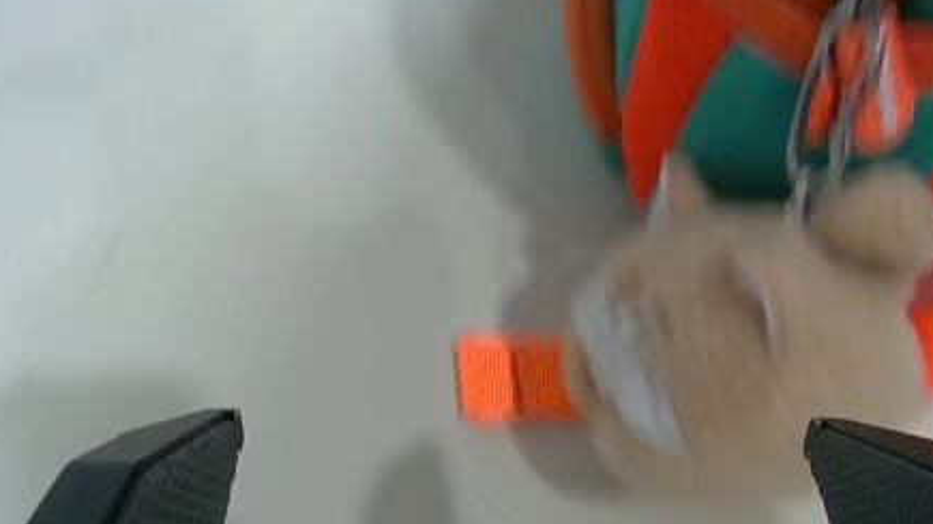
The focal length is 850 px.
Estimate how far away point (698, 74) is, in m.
0.154
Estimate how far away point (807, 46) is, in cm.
13.6
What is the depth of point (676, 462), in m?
0.151
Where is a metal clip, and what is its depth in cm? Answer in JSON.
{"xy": [843, 76], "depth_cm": 13.4}
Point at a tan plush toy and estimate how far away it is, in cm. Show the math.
Location: (747, 353)
Endpoints: (565, 331), (916, 335)
Size in pixels = √((916 - 565)² + (335 - 331)²) = 351 px
Actual size ≈ 6.2 cm
Depth = focal length × actual size / size in pixels = 850 × 6.2 / 351 = 15.0 cm
